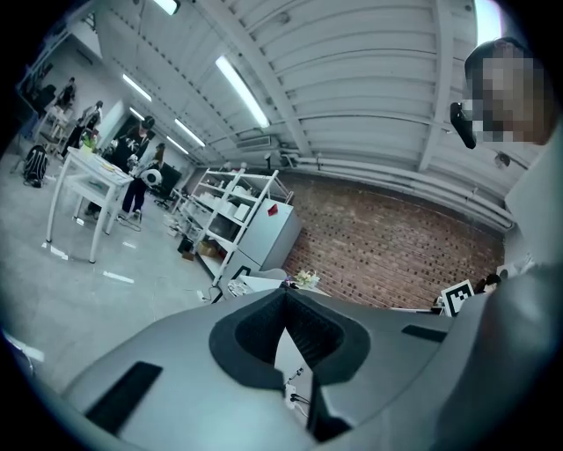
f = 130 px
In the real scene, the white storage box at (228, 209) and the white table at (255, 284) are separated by 188.2 centimeters, point to point.
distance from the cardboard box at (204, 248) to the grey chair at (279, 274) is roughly 154.6 centimeters
